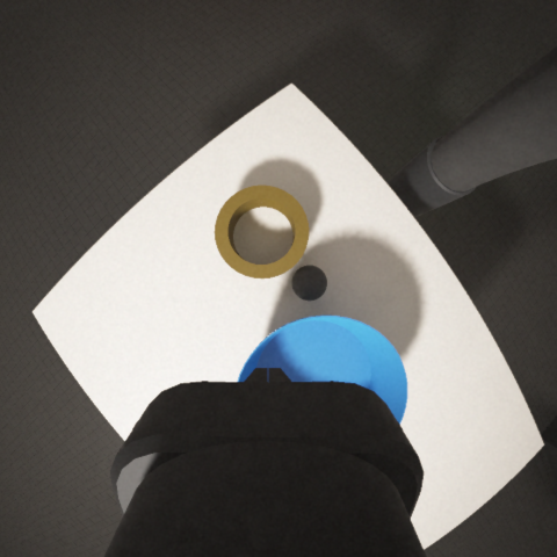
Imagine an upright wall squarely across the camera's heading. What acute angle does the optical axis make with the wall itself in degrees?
Around 0°.

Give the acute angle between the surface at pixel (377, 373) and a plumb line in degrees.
Around 12°.

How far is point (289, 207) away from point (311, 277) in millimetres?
Around 84 mm.

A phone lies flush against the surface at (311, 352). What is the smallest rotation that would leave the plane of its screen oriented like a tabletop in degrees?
Around 0°.

